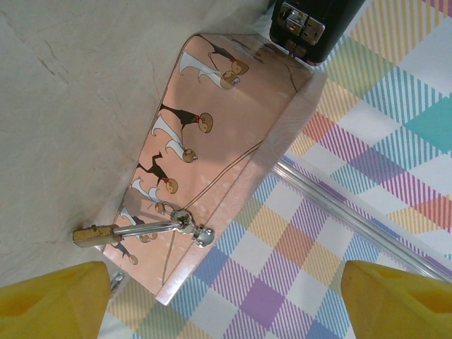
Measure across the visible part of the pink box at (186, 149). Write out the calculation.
Real size ≈ 8.3 cm
Endpoints: (152, 125), (251, 194)
Size in pixels = √((251 − 152)² + (194 − 125)²) = 121 px
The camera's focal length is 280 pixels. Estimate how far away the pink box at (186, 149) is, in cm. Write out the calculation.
Distance from the camera = focal length × real size ÷ size in pixels = 280 × 8.3 ÷ 121 = 19.2 cm
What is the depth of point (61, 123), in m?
0.114
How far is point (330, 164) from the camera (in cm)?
70.6
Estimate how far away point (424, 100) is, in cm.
44.5
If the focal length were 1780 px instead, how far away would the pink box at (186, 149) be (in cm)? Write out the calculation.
Distance from the camera = focal length × real size ÷ size in pixels = 1780 × 8.3 ÷ 121 = 122.1 cm
